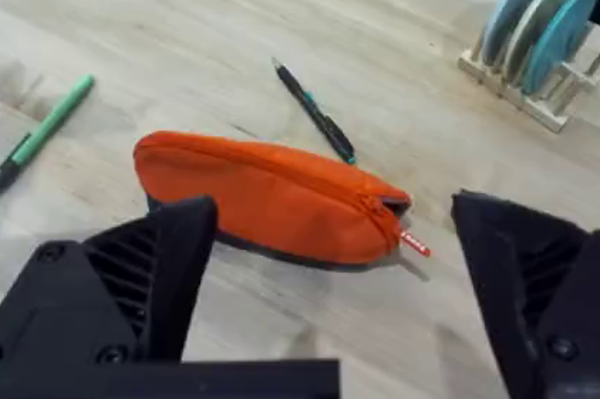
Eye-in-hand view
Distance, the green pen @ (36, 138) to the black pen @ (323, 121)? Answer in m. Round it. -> Around 0.28m, point to point.
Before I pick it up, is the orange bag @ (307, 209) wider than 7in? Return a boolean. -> False
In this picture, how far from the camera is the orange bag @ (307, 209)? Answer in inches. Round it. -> It's roughly 16in from the lens.
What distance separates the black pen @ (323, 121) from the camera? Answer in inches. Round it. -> The camera is 20in from the black pen @ (323, 121).
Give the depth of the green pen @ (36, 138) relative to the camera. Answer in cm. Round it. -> Roughly 50cm.
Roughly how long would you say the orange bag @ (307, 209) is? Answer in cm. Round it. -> About 22cm, I think.
